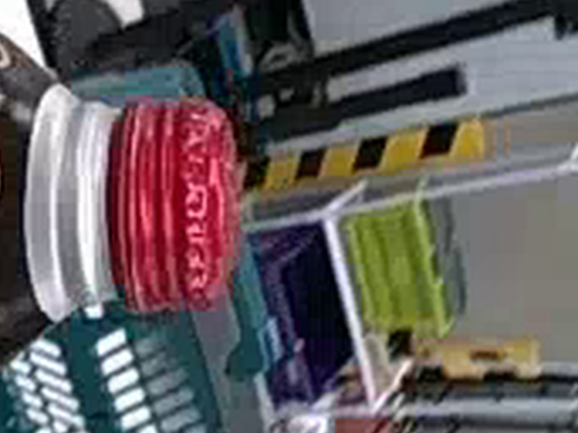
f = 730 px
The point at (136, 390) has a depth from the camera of 45.8 cm.
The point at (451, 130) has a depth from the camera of 211.8 cm.
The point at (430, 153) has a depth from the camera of 209.7 cm.
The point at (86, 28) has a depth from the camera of 192.3 cm.
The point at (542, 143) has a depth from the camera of 202.9 cm.
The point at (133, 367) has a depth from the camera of 45.4 cm.
